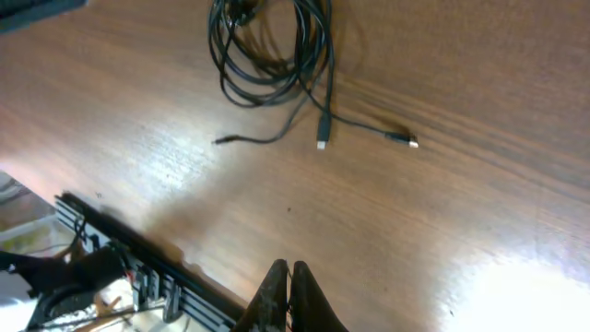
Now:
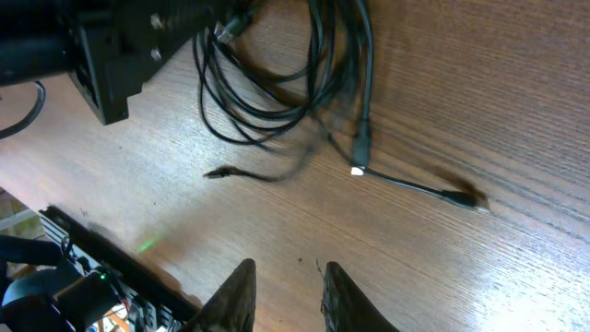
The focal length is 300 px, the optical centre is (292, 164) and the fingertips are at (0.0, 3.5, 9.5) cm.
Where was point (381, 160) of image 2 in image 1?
[346, 114]
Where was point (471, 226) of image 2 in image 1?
[411, 159]
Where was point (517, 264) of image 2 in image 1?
[445, 185]
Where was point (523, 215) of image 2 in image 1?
[442, 145]
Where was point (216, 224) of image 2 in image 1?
[220, 188]
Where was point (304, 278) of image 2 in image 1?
[292, 226]
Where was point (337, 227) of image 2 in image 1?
[318, 175]
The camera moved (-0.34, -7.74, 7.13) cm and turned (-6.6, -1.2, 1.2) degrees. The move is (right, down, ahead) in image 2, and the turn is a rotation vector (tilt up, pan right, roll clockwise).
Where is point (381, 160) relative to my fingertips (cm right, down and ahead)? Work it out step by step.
Same point in image 1: (346, 114)
Lens distortion: small
Without the rotation = (346, 114) rotated by (6.6, 1.2, -1.2) degrees = (353, 76)
Shift in y = 76 − 160 = -84 px
Pixels from centre = 76 − 164 = -88 px
Depth = (focal length × move down − pixels from centre × move ahead) ÷ shift = (300 × (-7.74) − (-88) × 7.13) ÷ (-84) = (-2322 − (-627.44)) ÷ (-84) = -1694.56 ÷ (-84) = 20.2 cm
Right of the camera = (x − centre x) × depth ÷ focal length = (381 − 292) × 20.2 ÷ 300 = 6.0 cm
Down from the camera = (y − centre y) × depth ÷ focal length = (160 − 164) × 20.2 ÷ 300 = -0.3 cm
Offset = (right, down, depth) − fingertips = (6.0, -0.3, 20.2) − (0.0, 3.5, 9.5) = (6.0, -3.8, 10.7) cm
Would closing now pinch that exact spot? no
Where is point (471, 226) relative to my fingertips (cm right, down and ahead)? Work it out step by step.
Same point in image 1: (411, 159)
Lens distortion: small
Without the rotation = (411, 159) rotated by (6.6, 1.2, -1.2) degrees = (419, 121)
Shift in y = 121 − 226 = -105 px
Pixels from centre = 121 − 164 = -43 px
Depth = (focal length × move down − pixels from centre × move ahead) ÷ shift = (300 × (-7.74) − (-43) × 7.13) ÷ (-105) = (-2322 − (-306.59)) ÷ (-105) = -2015.41 ÷ (-105) = 19.2 cm
Right of the camera = (x − centre x) × depth ÷ focal length = (471 − 292) × 19.2 ÷ 300 = 11.5 cm
Down from the camera = (y − centre y) × depth ÷ focal length = (226 − 164) × 19.2 ÷ 300 = 4.0 cm
Offset = (right, down, depth) − fingertips = (11.5, 4.0, 19.2) − (0.0, 3.5, 9.5) = (11.5, 0.5, 9.7) cm
Would closing now pinch that exact spot? no
